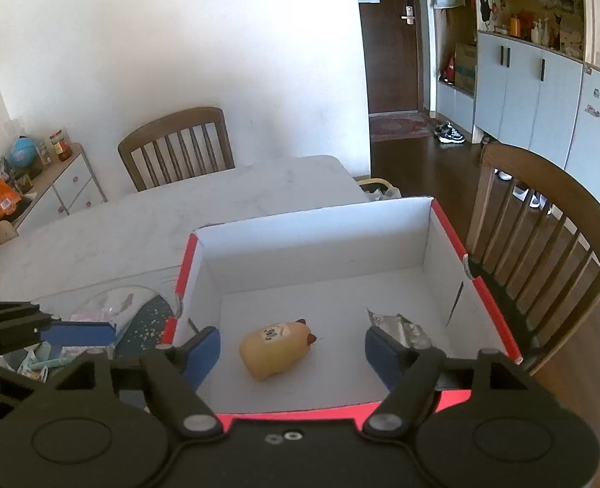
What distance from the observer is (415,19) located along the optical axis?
2.24 meters

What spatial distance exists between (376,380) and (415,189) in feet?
5.90

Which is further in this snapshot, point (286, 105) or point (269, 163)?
point (286, 105)

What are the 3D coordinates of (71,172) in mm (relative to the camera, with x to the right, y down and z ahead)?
(-962, -318, 1048)

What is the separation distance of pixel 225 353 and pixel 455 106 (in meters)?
2.84

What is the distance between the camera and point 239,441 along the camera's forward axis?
5.0cm

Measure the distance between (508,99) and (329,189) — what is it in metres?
1.97

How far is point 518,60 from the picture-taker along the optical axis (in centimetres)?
138.3

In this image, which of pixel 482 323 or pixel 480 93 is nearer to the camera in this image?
pixel 482 323

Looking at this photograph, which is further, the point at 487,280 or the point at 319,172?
the point at 487,280

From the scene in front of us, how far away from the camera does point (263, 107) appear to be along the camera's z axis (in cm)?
121.1

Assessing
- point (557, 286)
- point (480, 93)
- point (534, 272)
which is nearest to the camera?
point (534, 272)

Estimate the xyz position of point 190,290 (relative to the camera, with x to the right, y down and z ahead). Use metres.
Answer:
(-0.109, 0.046, 0.300)

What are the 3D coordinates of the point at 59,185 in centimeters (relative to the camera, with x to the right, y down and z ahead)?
(-94.5, -24.6, 95.9)

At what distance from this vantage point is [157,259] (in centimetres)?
48.9

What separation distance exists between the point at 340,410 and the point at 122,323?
0.35 m

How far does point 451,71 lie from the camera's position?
2212 millimetres

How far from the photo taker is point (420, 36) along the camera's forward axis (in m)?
2.34

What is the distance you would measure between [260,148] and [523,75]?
1.73m

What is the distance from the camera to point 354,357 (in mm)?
315

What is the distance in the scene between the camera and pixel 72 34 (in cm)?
80.4

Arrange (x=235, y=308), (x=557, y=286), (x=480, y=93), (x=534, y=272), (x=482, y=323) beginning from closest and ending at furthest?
1. (x=482, y=323)
2. (x=235, y=308)
3. (x=534, y=272)
4. (x=557, y=286)
5. (x=480, y=93)

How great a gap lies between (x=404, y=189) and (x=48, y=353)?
1.95 m
